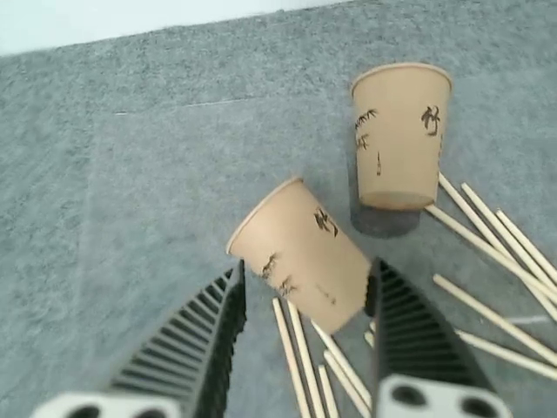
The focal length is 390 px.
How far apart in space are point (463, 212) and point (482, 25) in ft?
0.605

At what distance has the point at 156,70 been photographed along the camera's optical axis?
0.379 m

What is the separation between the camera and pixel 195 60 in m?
0.379

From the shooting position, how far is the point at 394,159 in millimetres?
264

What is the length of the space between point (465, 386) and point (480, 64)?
34.7 centimetres

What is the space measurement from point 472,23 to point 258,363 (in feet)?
1.149

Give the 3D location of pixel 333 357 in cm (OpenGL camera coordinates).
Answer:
(4.0, -10.4, -27.6)

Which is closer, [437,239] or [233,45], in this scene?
[437,239]

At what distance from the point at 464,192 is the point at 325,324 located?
159 millimetres

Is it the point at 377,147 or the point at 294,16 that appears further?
the point at 294,16

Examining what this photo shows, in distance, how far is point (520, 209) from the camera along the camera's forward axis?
302 millimetres

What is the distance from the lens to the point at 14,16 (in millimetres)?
365

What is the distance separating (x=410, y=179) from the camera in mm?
261

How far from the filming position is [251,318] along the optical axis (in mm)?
294

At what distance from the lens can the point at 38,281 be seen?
12.51 inches

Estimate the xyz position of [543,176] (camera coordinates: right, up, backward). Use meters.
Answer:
(0.209, 0.026, -0.309)

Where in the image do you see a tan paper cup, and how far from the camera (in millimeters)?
[305, 256], 230 millimeters

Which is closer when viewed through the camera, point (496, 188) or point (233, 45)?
point (496, 188)
